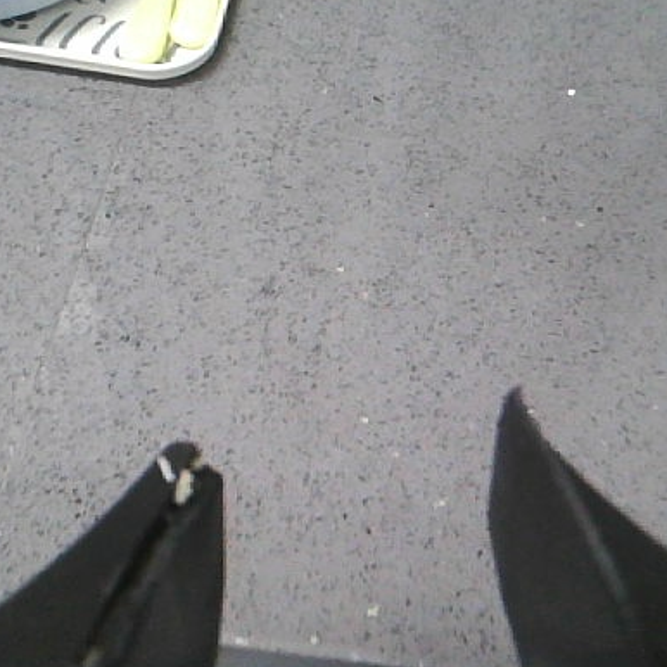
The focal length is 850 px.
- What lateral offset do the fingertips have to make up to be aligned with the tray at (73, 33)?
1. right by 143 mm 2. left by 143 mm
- 2
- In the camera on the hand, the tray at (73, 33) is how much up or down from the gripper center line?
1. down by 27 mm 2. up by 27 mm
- 2
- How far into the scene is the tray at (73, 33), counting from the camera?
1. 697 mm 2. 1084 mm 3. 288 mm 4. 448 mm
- 4
